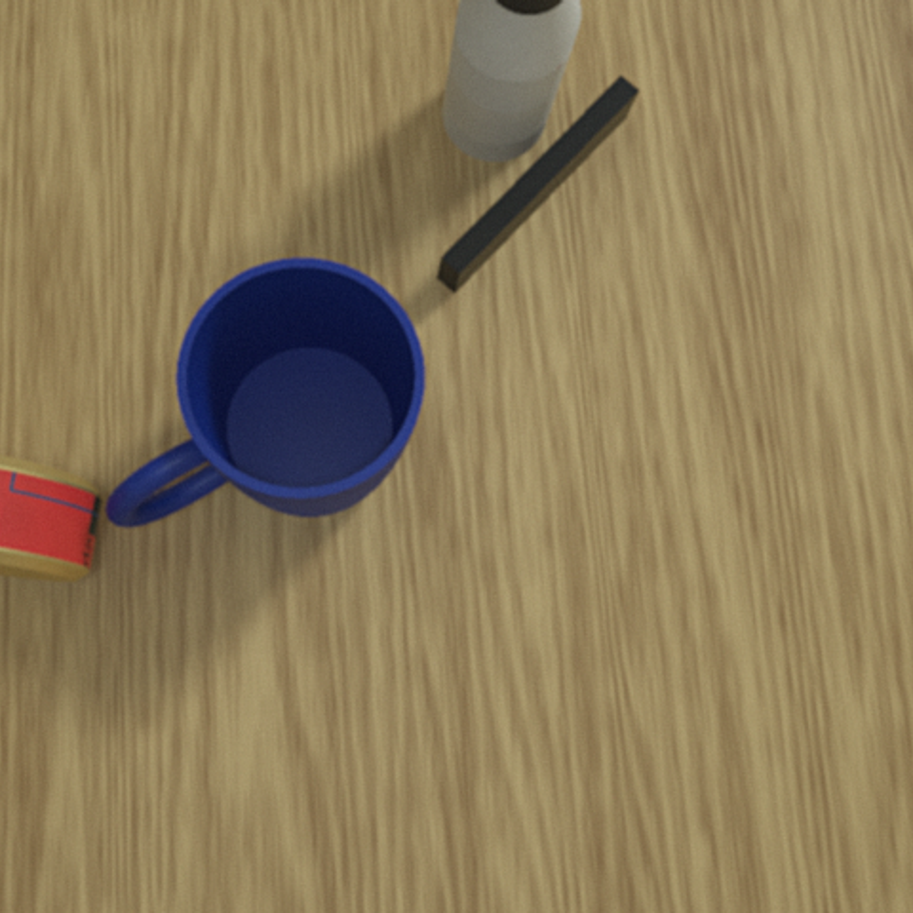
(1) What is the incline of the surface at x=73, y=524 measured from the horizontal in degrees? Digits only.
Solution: 69
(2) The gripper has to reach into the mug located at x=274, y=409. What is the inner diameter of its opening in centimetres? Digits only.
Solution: 8
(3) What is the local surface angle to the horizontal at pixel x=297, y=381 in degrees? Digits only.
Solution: 0
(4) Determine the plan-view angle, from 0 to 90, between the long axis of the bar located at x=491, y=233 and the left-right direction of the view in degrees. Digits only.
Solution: 48
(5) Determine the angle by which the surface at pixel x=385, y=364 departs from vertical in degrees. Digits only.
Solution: 5
